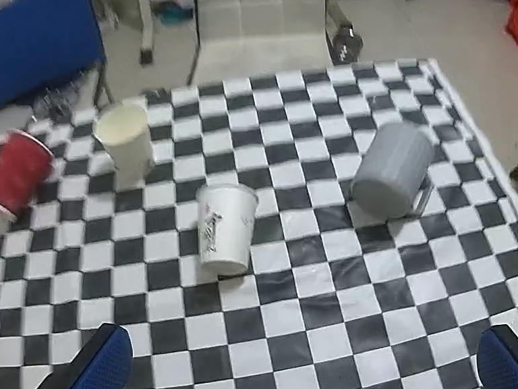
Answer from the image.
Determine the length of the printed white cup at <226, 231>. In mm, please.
Roughly 108 millimetres.
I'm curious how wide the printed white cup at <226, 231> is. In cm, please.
Roughly 6.3 centimetres.
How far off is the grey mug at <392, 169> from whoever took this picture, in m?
Roughly 0.484 metres.
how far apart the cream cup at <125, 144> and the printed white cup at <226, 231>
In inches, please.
Roughly 7.3 inches.
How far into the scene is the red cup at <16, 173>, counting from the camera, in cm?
Roughly 48.5 centimetres.
